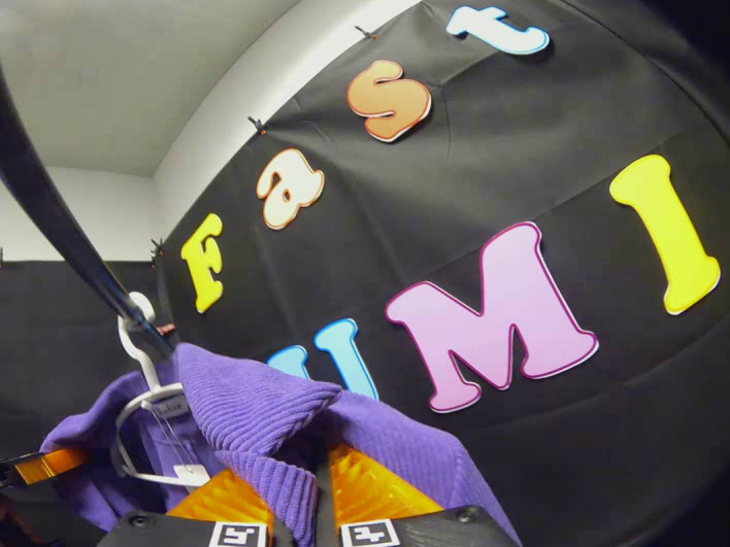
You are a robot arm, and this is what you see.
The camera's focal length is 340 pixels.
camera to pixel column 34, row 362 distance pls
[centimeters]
67.3 cm
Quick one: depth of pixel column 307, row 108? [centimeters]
83.9 cm
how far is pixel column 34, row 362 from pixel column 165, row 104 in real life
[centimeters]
191.4 cm
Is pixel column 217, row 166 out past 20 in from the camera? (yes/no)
Yes
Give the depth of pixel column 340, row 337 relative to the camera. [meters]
0.703 m
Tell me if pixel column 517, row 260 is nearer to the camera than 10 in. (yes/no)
No
